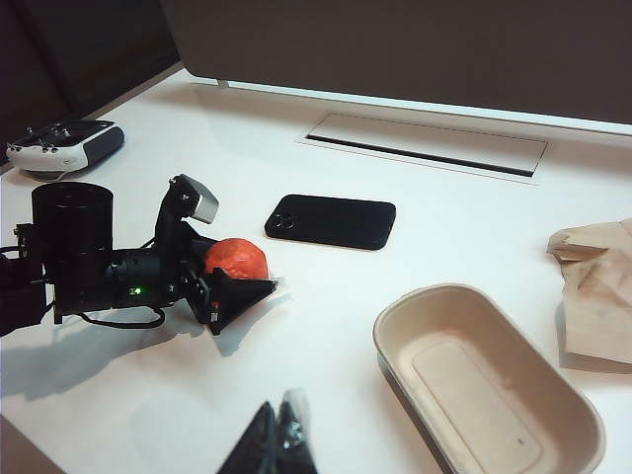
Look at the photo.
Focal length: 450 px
Which is farther out, the lunchbox @ (434, 293) or the spot at pixel (378, 167)?
spot at pixel (378, 167)
How far does the spot at pixel (154, 180) lie from the point of view of this shot in cm?
75.5
Which is further into the scene, the crumpled brown paper bag @ (598, 287) or the grey handheld controller @ (63, 143)?
grey handheld controller
depth of the spot at pixel (131, 88)
Use cm.
294.7
Let me know the depth of the spot at pixel (31, 179). Use cm.
82.6
